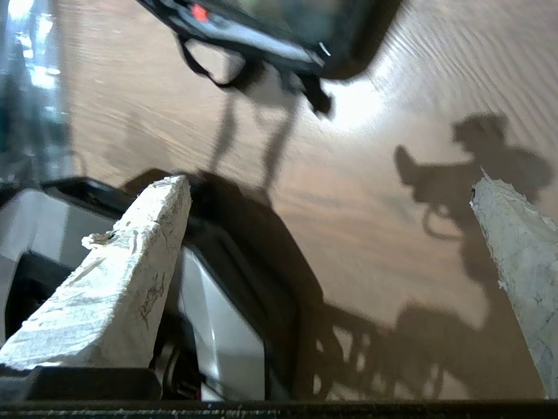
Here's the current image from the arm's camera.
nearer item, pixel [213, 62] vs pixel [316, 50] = pixel [316, 50]
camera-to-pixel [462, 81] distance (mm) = 524
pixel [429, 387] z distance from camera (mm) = 692
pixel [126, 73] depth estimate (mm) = 694
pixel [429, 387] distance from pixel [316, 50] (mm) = 634
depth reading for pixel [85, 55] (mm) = 710
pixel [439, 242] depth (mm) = 602
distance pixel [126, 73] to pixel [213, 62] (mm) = 177
